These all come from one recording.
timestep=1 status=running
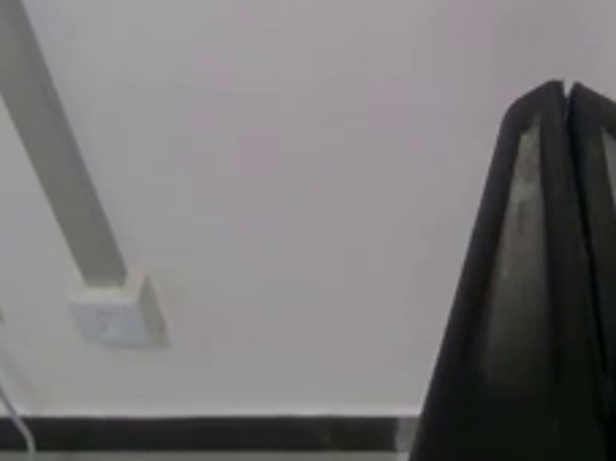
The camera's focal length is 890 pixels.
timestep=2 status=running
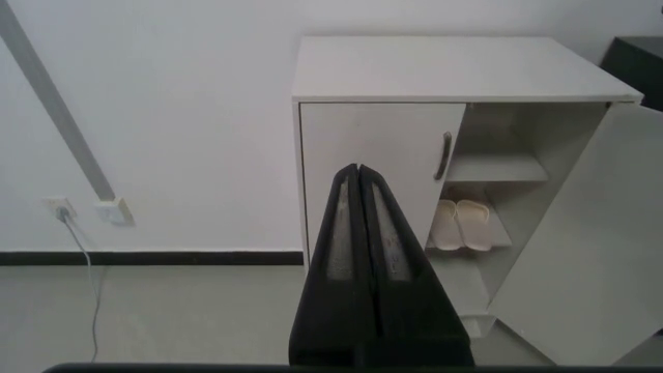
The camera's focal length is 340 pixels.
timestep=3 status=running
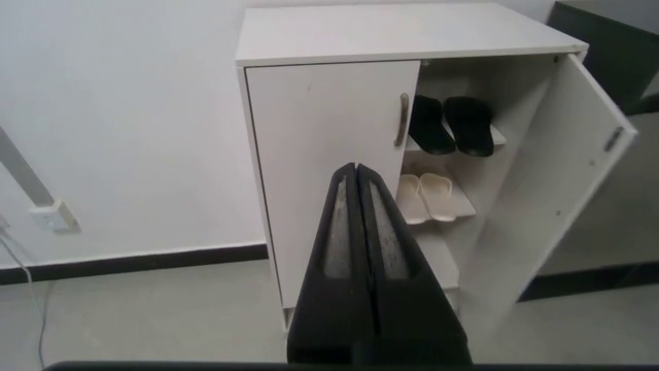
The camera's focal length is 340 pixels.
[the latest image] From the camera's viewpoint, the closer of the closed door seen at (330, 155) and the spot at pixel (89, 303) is the closed door seen at (330, 155).
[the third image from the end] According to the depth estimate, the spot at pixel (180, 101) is 0.685 m from the camera.
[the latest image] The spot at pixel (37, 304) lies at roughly 0.917 m from the camera.
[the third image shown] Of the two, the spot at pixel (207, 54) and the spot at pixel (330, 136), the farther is the spot at pixel (207, 54).
